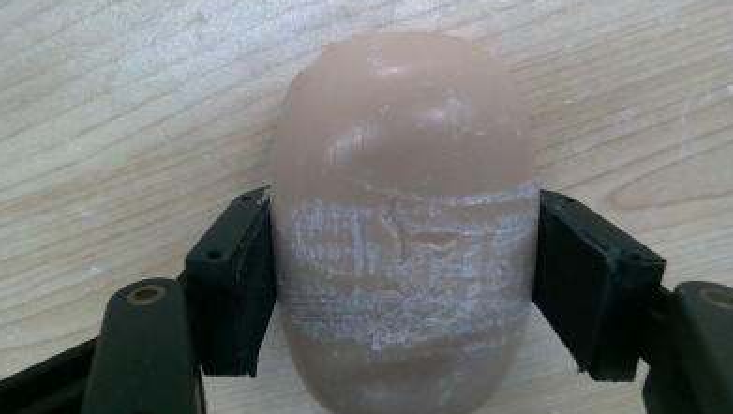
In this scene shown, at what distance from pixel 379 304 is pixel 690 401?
4.9 cm

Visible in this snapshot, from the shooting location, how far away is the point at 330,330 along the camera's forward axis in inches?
3.21

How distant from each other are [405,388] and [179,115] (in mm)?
81

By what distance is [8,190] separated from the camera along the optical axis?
9.8cm

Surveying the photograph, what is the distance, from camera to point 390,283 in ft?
0.255

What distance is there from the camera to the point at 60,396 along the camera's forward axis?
0.060 metres

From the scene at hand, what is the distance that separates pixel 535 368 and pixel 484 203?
0.224 ft

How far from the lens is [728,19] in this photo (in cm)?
9.9

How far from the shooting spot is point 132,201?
101 mm

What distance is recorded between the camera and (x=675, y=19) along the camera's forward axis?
0.322 ft

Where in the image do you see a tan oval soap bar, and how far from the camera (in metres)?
(402, 173), 0.073 metres

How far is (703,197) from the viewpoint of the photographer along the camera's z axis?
10.8 cm

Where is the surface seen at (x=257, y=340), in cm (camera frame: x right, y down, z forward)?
(-2.1, 2.6, 7.8)

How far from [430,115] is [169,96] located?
63 mm

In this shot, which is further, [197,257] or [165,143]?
[165,143]

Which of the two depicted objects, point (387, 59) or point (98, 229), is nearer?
point (387, 59)

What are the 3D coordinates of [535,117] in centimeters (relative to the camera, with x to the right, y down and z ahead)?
(4.2, -2.2, 10.2)
